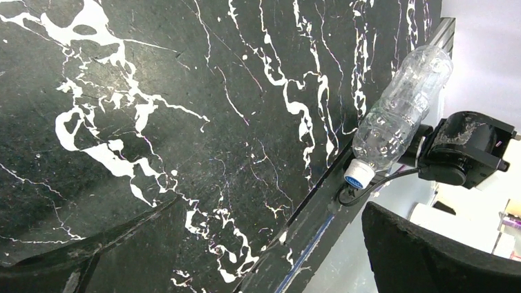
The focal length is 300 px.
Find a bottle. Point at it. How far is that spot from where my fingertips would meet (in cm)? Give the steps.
Where the fingertips would meet: at (271, 206), depth ≈ 14.9 cm
Bottle: at (390, 124), depth ≈ 35.5 cm
Ahead = object depth − fingertip depth = 35.5 − 14.9 = 20.6 cm
Right of the fingertips ≈ 13.8 cm
Down from the fingertips ≈ -7.1 cm
Total distance = √(ahead² + right² + down²) = √(20.6² + 13.8² + (-7.1)²) = 25.8 cm
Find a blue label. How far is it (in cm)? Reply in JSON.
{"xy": [351, 180], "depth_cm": 36.0}
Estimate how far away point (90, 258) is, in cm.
7.8
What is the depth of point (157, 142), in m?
0.187
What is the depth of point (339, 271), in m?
0.491
